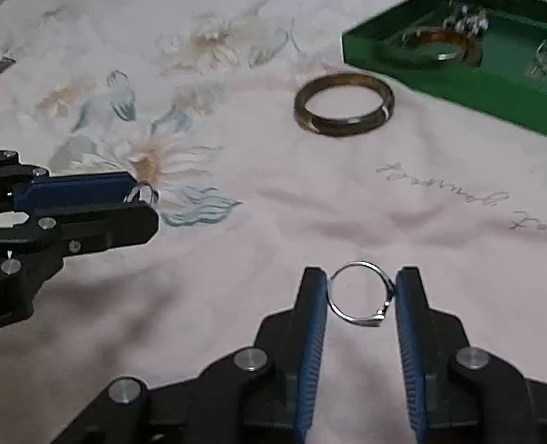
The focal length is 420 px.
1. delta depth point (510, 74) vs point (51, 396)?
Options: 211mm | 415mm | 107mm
107mm
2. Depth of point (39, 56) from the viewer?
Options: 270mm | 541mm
541mm
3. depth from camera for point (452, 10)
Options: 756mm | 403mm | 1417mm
403mm
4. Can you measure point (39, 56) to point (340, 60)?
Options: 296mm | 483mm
483mm
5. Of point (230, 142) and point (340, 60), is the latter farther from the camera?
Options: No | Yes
Yes
